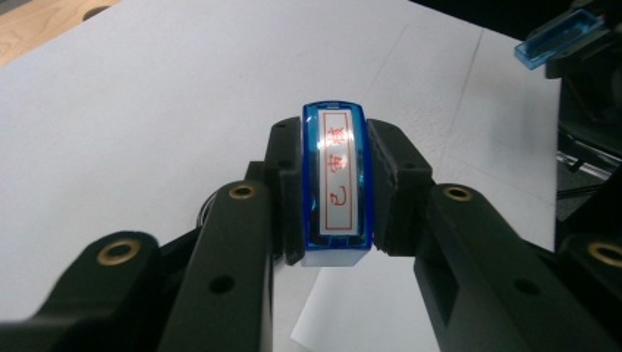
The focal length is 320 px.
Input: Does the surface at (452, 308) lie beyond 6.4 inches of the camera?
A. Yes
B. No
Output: B. No
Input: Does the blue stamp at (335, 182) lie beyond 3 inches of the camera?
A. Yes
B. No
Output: A. Yes
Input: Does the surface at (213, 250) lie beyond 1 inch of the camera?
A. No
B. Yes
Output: B. Yes
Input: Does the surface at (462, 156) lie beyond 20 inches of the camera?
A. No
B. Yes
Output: A. No
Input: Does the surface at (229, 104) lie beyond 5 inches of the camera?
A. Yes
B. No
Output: A. Yes
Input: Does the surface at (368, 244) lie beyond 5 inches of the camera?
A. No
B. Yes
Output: A. No
